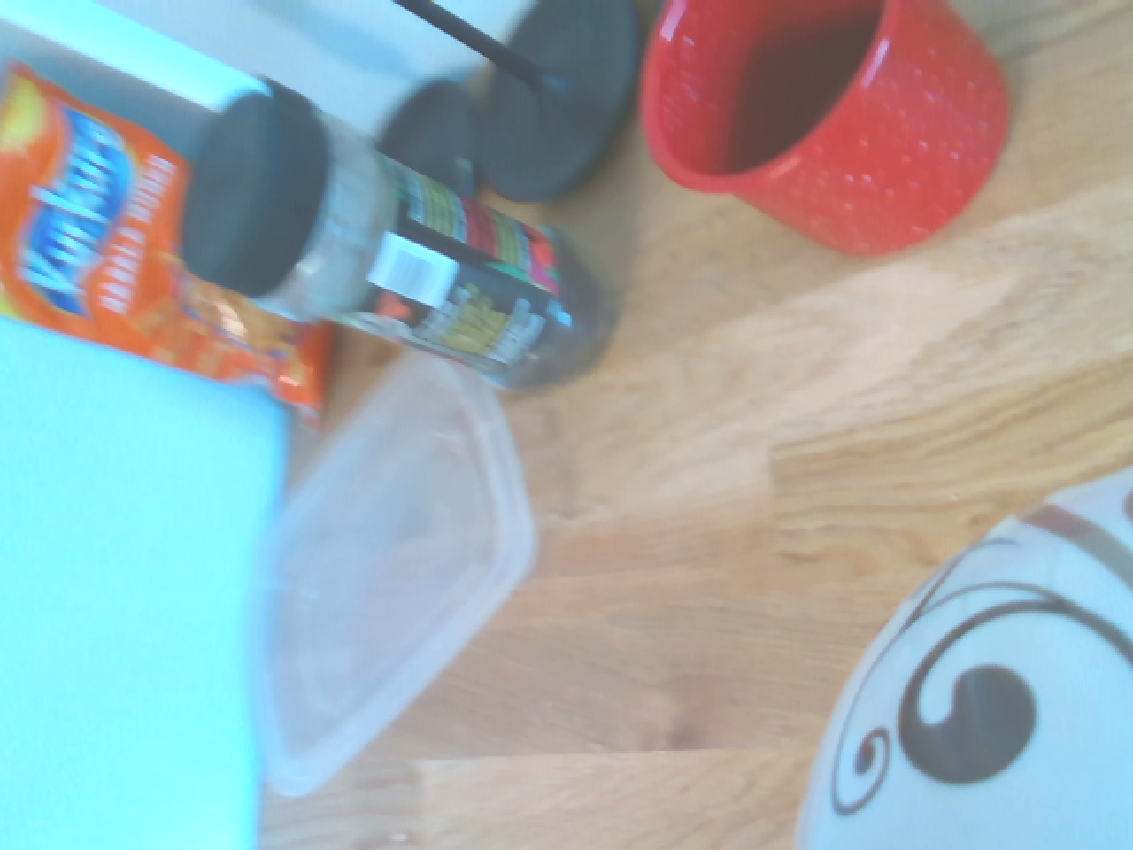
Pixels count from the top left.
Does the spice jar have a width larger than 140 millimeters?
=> No.
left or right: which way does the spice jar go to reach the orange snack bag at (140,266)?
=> Left.
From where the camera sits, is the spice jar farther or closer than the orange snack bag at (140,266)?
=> Closer.
